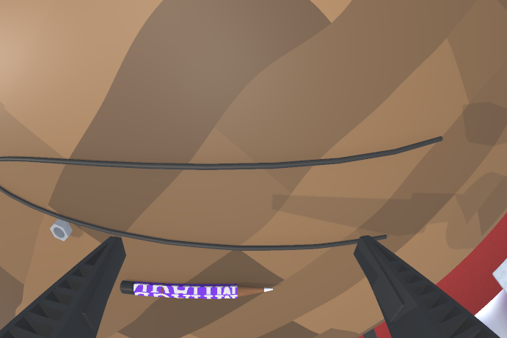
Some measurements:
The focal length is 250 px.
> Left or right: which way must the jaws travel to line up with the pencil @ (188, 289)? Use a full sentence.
In this image, the pencil @ (188, 289) sits on the gripper's left.
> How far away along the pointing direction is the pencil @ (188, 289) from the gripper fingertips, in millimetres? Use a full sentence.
In the gripper's forward direction, the gap from the tips to the pencil @ (188, 289) measures 45 mm.
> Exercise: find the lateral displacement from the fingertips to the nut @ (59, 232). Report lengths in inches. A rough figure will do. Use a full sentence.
Laterally, the nut @ (59, 232) lies away from the gripper tips by 5 in to the left.
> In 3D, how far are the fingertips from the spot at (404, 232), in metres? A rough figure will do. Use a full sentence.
Measured at the fingertips, my distance to the spot at (404, 232) is 0.14 m.
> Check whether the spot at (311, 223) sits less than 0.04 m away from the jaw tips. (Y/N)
N
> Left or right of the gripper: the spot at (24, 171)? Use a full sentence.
Relative to my fingers, the spot at (24, 171) is on my left.
